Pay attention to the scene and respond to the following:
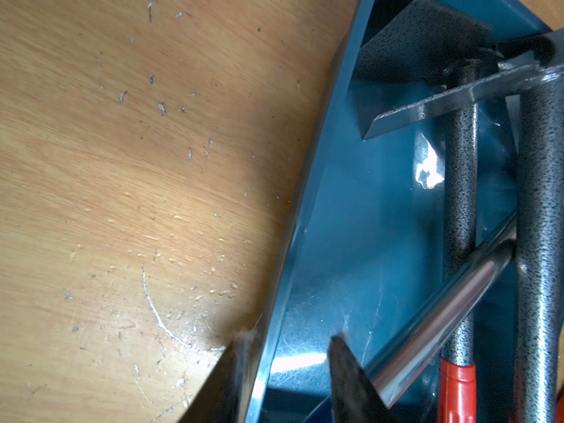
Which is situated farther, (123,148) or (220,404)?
(123,148)

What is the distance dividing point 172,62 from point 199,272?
14.3 cm

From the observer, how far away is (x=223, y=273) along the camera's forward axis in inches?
7.38

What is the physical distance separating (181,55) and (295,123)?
0.306 ft

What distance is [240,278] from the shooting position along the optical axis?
7.55 inches

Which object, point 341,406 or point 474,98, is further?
point 474,98

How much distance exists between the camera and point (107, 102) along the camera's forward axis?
0.157 metres

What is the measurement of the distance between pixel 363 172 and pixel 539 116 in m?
0.109

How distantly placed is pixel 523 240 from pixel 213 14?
254mm

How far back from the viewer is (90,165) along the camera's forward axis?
157mm

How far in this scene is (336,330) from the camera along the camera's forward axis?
0.217 meters

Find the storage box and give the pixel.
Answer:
(316, 190)

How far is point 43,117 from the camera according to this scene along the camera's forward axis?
148 millimetres

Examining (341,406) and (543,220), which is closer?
(341,406)

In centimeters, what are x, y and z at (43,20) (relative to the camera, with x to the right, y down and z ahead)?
(-14.5, -10.9, 14.4)

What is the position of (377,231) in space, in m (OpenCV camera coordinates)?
(0.088, 0.017, 0.220)

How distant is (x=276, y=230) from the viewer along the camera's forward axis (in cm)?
19.7

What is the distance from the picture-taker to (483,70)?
17.5 centimetres
